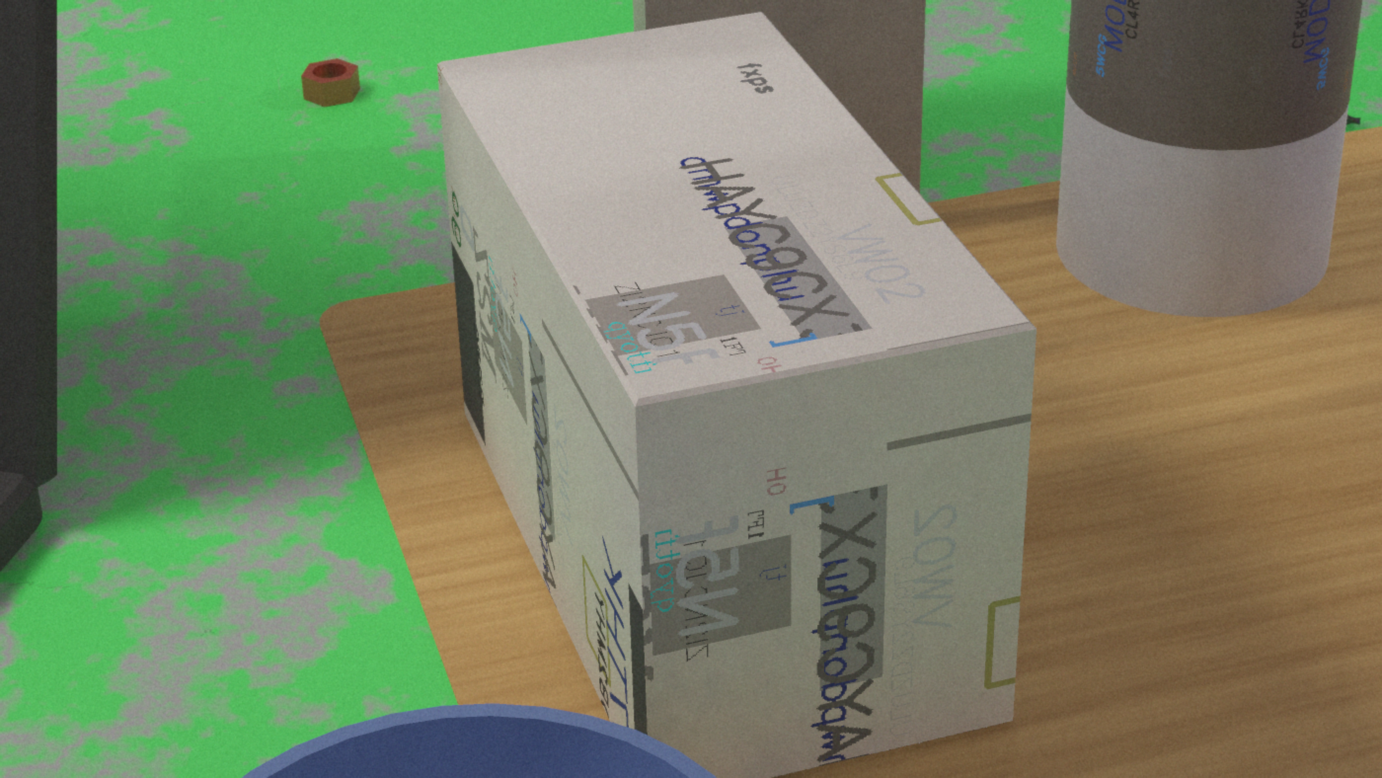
<question>Report the point-to-point distance between the nut seen at (331, 82) and the point at (873, 123). In mm, please. Just the number.</question>
<answer>151</answer>
<question>Estimate the true distance between the box seen at (738, 396) and the point at (1191, 27). In mm, please. Just the number.</question>
<answer>177</answer>
<question>Estimate the real-world distance between the point at (1147, 76) and the point at (862, 100). In mm, please. Just the number.</question>
<answer>69</answer>
<question>What's the distance to the box seen at (738, 396) from the camera position in mm? Just the number.</question>
<answer>386</answer>
